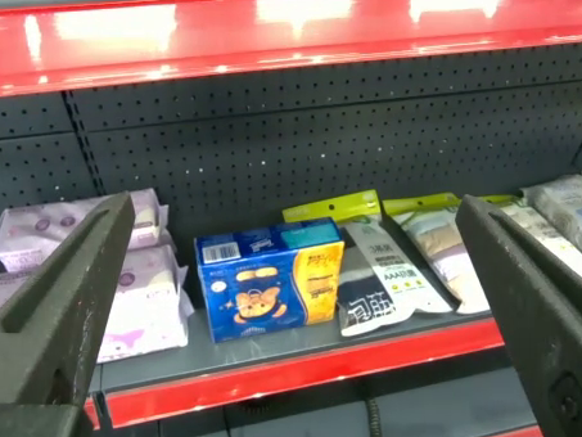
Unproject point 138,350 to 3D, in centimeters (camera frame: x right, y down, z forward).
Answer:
(-18.7, 16.1, 49.2)

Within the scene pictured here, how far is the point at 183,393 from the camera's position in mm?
492

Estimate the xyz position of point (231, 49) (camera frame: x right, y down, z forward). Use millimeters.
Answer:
(-33, -93, 230)

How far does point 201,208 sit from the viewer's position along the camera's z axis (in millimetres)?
671

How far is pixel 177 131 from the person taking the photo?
1.915 ft

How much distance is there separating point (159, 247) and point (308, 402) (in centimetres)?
53.8

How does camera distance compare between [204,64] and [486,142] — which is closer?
[204,64]

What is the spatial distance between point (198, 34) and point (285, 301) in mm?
347

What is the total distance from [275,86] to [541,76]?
422mm

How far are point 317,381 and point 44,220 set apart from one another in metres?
0.43

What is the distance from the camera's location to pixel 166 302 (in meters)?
0.47

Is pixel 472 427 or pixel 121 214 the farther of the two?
pixel 472 427

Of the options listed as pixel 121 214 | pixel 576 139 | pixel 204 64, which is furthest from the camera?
pixel 576 139

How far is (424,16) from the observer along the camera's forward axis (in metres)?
0.25

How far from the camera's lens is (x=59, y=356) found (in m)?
0.08

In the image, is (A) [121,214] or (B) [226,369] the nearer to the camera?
(A) [121,214]

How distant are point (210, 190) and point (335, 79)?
0.25 m

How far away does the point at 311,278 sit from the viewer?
0.49 meters

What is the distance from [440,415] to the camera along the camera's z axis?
883 mm

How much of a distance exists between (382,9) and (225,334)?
40.3cm

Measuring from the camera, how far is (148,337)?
483 mm

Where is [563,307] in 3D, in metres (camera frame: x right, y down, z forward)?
(0.056, 0.019, 0.088)

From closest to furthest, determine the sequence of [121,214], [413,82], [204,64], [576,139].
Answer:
[121,214] → [204,64] → [413,82] → [576,139]
